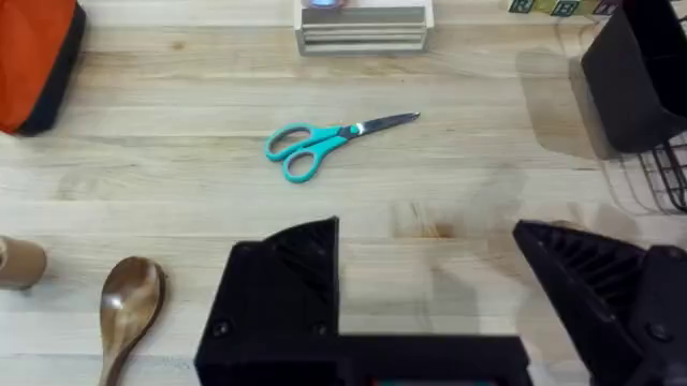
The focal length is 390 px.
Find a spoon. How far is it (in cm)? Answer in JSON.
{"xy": [132, 299], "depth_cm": 44.3}
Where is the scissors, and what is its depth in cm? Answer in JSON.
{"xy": [325, 139], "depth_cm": 51.1}
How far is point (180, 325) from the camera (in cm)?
45.2
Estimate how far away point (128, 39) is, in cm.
58.0
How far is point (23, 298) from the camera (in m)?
0.466
